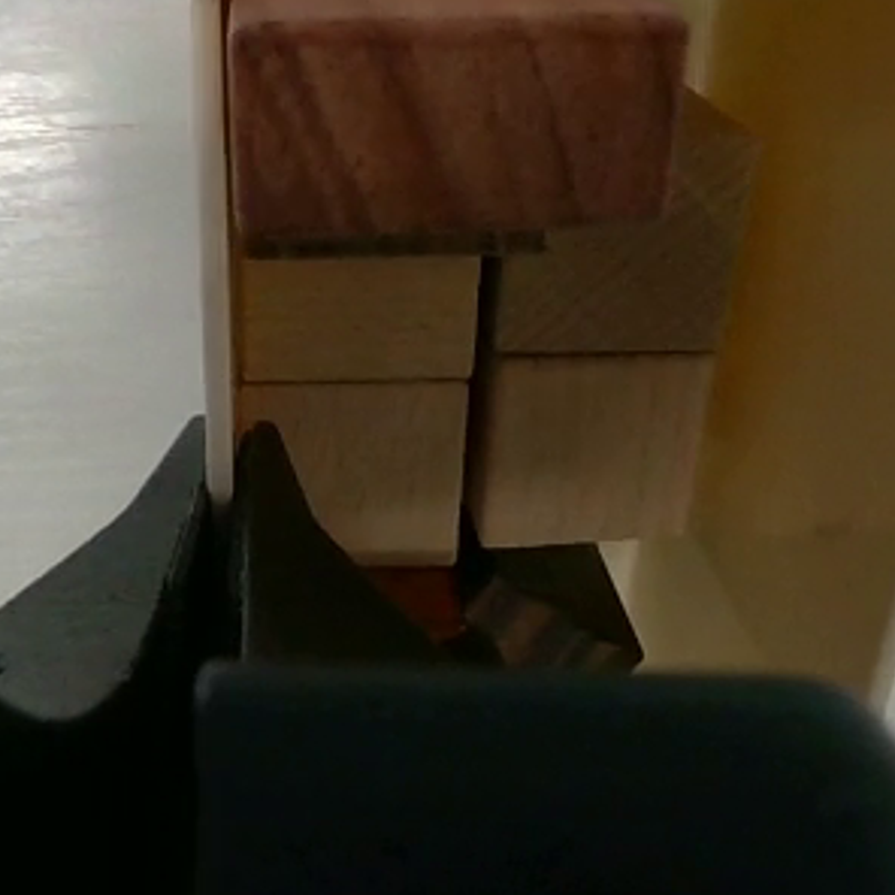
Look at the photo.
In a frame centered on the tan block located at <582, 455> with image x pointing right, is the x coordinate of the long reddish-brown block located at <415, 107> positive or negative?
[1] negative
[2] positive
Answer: 1
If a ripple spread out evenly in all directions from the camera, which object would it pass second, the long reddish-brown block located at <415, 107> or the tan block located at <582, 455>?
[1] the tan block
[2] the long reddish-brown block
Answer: 1
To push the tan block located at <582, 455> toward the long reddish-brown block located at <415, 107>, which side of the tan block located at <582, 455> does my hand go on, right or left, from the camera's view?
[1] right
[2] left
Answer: 1
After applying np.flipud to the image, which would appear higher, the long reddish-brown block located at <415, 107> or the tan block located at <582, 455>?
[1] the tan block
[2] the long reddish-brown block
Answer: 1
